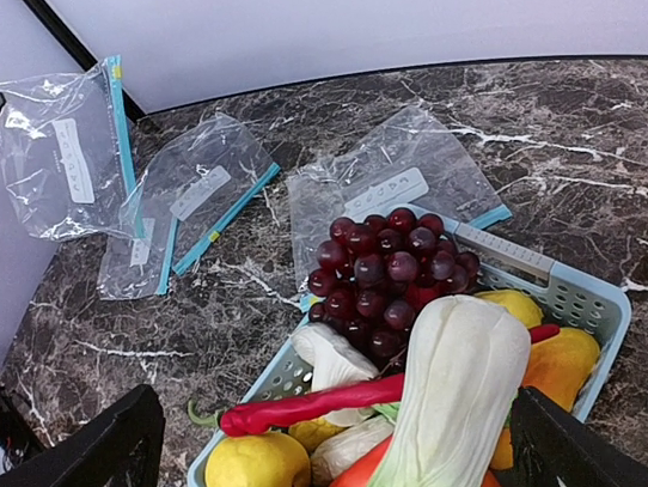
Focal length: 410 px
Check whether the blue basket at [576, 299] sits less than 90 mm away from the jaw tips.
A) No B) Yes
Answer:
A
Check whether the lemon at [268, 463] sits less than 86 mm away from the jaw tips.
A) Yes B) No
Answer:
B
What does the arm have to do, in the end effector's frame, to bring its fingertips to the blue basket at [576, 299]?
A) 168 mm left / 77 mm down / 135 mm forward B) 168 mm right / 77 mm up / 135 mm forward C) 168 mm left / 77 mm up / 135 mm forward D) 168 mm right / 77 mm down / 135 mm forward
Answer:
D
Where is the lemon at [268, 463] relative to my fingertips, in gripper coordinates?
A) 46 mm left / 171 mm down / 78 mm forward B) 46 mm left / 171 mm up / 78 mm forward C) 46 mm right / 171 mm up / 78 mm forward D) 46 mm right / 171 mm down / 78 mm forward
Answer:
A
